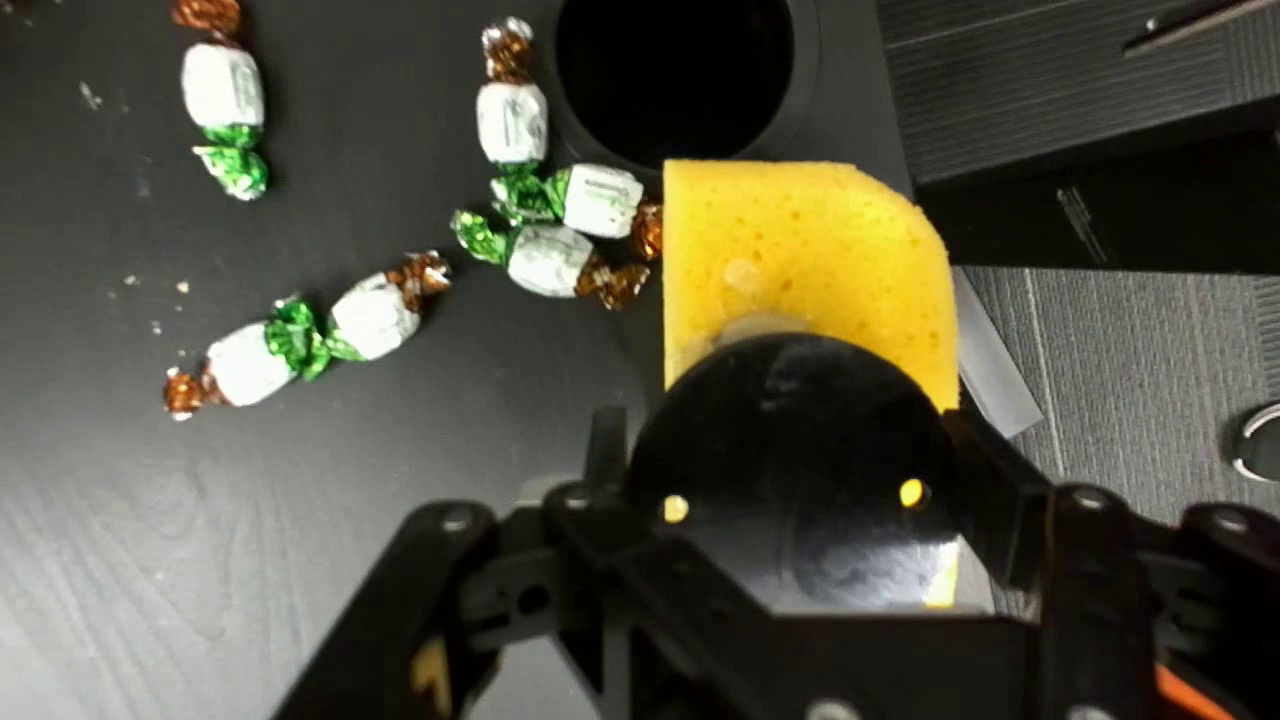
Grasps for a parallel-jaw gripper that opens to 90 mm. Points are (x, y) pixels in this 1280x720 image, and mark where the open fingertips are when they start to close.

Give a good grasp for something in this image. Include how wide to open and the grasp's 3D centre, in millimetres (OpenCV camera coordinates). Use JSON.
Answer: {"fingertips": [[282, 267], [346, 401]], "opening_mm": 46, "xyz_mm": [-105, -8, 232]}

